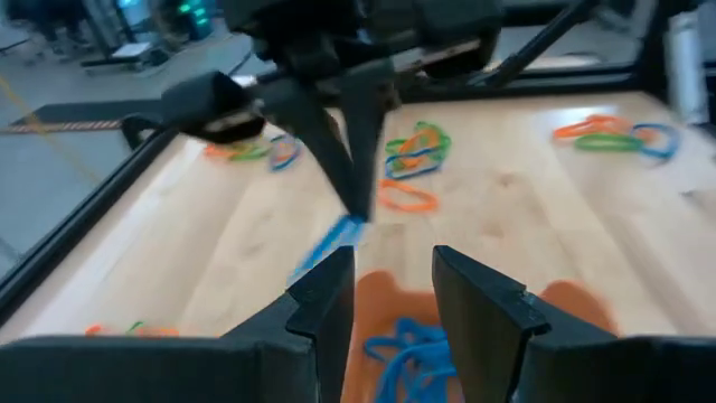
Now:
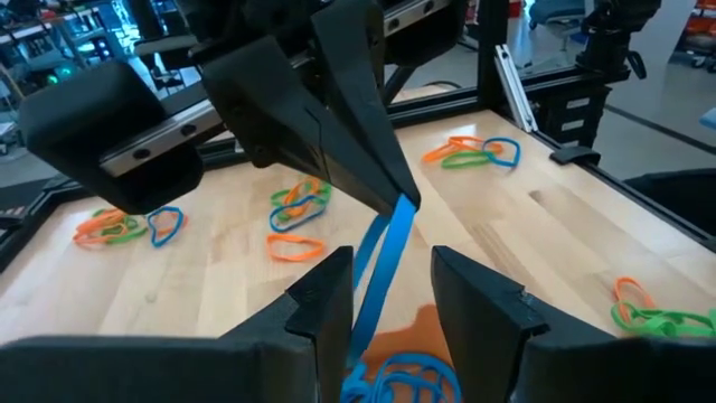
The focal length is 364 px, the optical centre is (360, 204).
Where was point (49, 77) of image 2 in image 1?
[182, 5]
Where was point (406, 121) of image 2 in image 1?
[540, 90]
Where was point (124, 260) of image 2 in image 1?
[246, 176]
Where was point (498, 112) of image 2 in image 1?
[656, 95]
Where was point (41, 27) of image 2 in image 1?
out of view
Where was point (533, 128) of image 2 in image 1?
[699, 120]
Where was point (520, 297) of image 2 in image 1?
on the gripper
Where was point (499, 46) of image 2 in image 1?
[682, 14]
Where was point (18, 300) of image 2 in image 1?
[160, 192]
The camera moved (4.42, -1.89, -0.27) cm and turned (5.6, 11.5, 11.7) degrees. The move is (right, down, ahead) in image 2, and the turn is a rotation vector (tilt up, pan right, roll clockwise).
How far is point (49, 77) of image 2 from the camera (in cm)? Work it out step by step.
Match in image 1: (182, 5)
Lens distortion: small
Corrected for the turn = (182, 5) rotated by (-5.6, -11.5, -11.7) degrees = (53, 76)
Parallax in x = 53 - 49 = 4 px, too small to triangulate
Estimated depth ≈ 384.9 cm
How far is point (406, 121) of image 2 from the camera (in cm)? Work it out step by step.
Match in image 1: (540, 90)
Lens distortion: small
Corrected for the turn = (540, 90) rotated by (-5.6, -11.5, -11.7) degrees = (433, 110)
Parallax in x = 433 - 406 = 27 px
Pixels from centre = 433 - 360 = 73 px
Depth = (focal length × move right - pixels from centre × move ahead) / parallax = (364 × 4.42 - 73 × (-0.27)) / 27 = (1608.88 - (-19.71)) / 27 = 1628.59 / 27 = 60.3 cm
